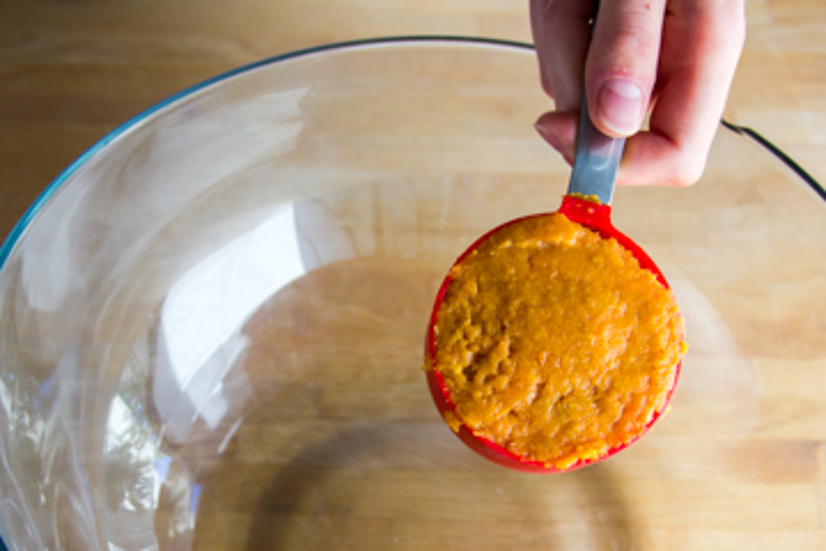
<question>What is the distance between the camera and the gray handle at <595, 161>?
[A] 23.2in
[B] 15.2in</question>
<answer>B</answer>
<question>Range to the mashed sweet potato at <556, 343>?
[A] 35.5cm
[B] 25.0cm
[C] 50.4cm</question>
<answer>A</answer>
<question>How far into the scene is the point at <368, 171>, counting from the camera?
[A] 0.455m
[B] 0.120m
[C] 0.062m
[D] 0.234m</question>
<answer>A</answer>
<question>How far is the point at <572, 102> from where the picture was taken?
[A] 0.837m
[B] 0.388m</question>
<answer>B</answer>
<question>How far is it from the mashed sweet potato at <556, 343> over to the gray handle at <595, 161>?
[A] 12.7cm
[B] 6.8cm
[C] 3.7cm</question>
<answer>B</answer>
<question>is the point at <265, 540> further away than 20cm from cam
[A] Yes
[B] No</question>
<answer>A</answer>
